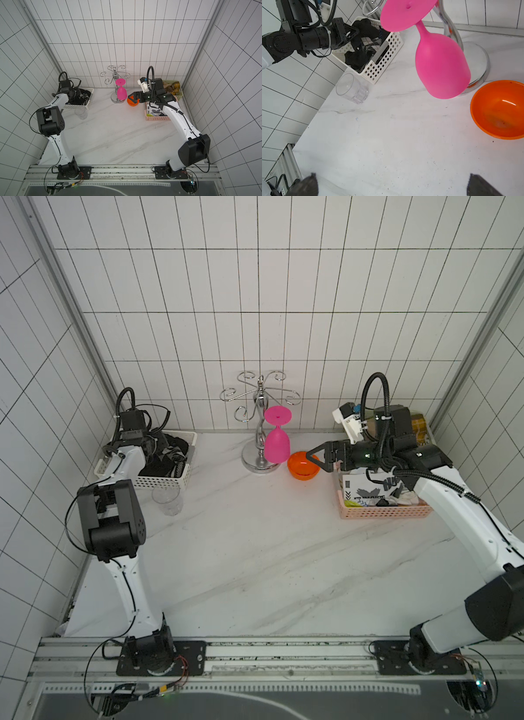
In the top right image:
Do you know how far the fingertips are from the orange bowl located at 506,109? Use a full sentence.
The orange bowl located at 506,109 lies roughly 331 millimeters from the fingertips.
